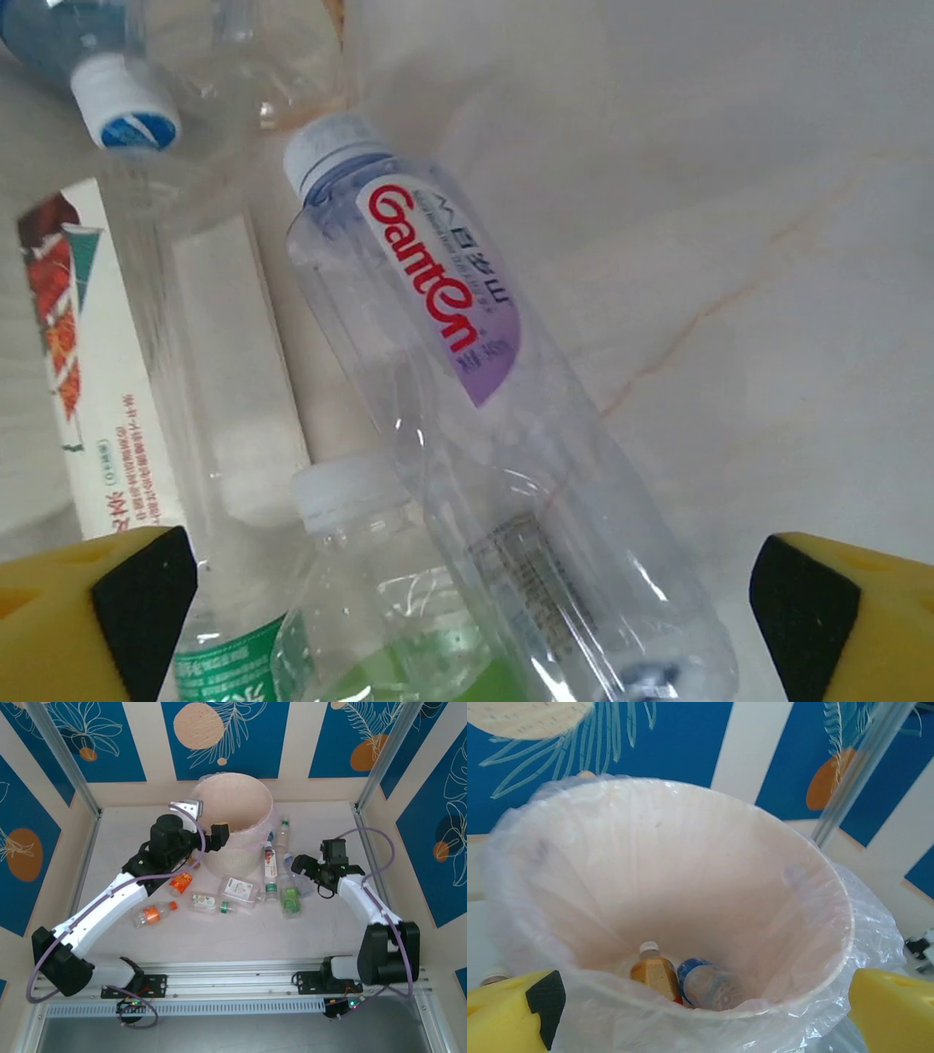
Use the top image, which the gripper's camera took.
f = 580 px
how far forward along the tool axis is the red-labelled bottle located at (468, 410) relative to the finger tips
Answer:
Looks like 5.1 centimeters.
